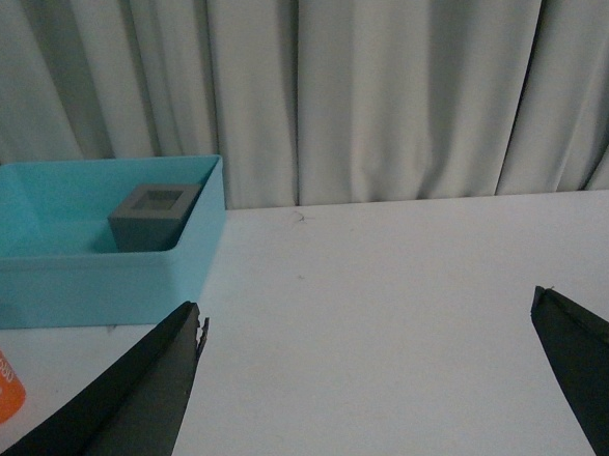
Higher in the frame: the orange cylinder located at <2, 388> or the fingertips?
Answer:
the fingertips
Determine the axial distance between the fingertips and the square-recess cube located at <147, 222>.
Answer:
roughly 33.9 centimetres
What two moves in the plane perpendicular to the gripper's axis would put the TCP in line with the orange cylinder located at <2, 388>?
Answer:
left by 27.3 centimetres; down by 23.2 centimetres
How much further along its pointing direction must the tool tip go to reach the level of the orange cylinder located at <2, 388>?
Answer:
roughly 14.8 centimetres
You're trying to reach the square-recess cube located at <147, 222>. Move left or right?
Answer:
left
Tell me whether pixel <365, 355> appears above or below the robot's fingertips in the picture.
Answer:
below
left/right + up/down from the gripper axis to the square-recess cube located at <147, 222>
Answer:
left by 20.8 centimetres; down by 18.4 centimetres
